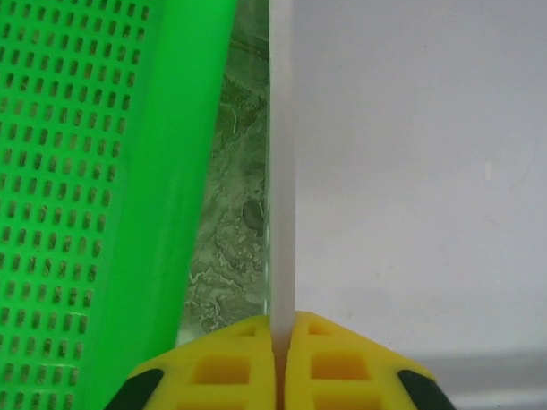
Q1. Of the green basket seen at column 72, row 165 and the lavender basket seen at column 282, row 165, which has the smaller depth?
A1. the lavender basket

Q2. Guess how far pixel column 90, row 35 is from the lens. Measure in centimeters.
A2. 16.9 centimeters

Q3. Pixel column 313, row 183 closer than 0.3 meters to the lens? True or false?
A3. true

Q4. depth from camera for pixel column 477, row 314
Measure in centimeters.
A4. 17.5 centimeters

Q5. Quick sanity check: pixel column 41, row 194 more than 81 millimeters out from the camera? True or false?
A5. true

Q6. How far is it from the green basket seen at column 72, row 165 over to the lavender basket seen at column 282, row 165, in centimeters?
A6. 12.9 centimeters

